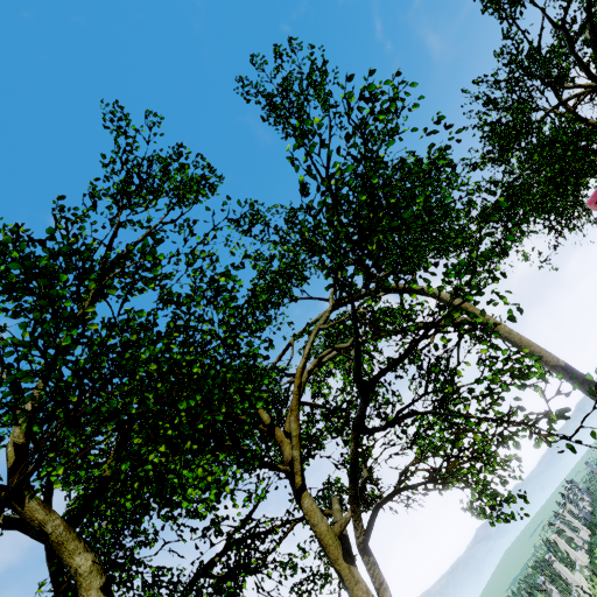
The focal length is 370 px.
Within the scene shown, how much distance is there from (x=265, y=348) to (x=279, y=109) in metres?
24.2

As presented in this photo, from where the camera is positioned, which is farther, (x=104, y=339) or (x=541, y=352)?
(x=541, y=352)

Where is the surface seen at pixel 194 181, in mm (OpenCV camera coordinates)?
(-3061, -3494, 10818)

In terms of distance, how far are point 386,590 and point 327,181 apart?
8.29 meters

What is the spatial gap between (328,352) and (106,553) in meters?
9.26

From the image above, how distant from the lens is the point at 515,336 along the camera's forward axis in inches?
885

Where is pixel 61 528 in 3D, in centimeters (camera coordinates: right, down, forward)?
(-450, 432, 745)

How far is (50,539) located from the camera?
7.38 metres

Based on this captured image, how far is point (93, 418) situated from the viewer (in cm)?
607

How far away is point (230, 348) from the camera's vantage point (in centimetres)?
889

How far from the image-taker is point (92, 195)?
34.7ft

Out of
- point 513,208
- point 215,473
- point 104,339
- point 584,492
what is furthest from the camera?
point 584,492

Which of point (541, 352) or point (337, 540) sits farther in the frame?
point (541, 352)

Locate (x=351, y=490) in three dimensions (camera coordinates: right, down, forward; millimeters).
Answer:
(1126, 3997, 8123)

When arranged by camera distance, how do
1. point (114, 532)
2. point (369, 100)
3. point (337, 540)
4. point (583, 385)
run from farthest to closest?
point (583, 385) → point (114, 532) → point (337, 540) → point (369, 100)

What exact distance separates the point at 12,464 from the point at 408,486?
28.4 ft

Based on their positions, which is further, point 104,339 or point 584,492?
point 584,492

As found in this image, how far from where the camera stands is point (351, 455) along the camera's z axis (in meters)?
7.97

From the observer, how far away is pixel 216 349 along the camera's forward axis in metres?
8.49

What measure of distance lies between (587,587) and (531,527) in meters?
74.4

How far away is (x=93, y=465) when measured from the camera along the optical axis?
6465 mm

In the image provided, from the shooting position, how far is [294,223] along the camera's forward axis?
26799 millimetres

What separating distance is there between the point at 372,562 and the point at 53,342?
24.9ft
